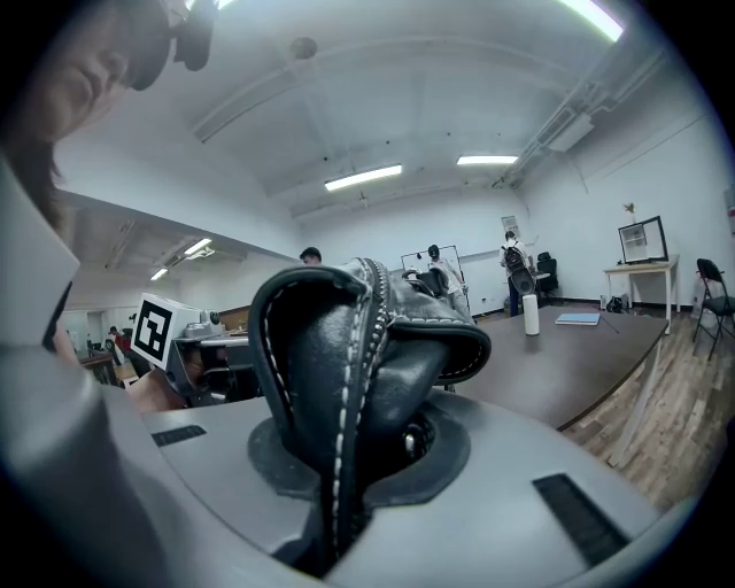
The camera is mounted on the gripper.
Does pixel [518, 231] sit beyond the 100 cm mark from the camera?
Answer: yes
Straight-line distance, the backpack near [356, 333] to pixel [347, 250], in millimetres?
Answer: 3975 mm
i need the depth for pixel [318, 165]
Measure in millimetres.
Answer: 2591 mm
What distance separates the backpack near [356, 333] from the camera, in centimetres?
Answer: 7.3 cm
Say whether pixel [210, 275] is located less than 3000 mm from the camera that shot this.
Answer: no
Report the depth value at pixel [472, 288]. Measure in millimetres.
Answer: 3629 mm
